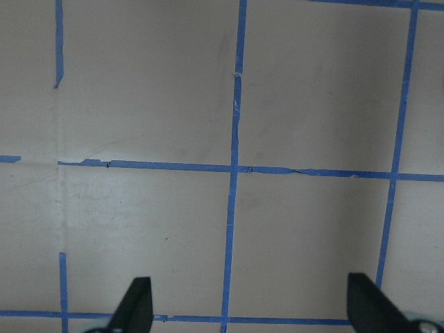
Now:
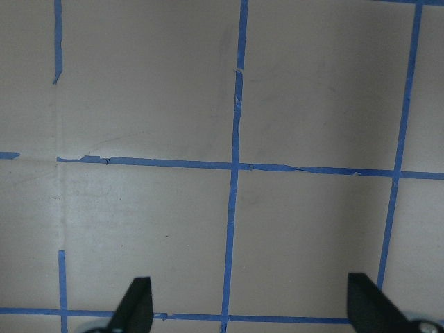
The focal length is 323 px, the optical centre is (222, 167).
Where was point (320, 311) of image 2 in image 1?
[319, 312]
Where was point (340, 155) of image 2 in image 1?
[338, 158]
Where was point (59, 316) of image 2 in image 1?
[60, 319]
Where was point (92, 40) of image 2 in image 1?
[93, 45]
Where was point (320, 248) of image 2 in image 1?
[319, 250]
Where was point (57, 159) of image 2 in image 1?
[58, 162]
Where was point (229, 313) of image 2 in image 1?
[228, 315]
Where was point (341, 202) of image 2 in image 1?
[339, 204]
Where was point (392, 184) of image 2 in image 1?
[389, 186]
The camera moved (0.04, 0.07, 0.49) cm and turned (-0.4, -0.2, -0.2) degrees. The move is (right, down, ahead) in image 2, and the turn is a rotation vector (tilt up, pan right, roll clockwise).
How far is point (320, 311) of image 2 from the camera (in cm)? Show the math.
Same point in image 1: (319, 312)
Lens distortion: small
With the camera's turn undone = (319, 312) rotated by (0.4, 0.2, 0.2) degrees = (319, 310)
Parallax in x = 319 − 320 = -1 px, too small to triangulate
Depth ≈ 51.0 cm
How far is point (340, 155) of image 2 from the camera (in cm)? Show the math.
Same point in image 1: (338, 158)
Lens distortion: small
With the camera's turn undone = (338, 158) rotated by (0.4, 0.2, 0.2) degrees = (339, 156)
Parallax in x = 339 − 340 = -1 px, too small to triangulate
Depth ≈ 46.3 cm
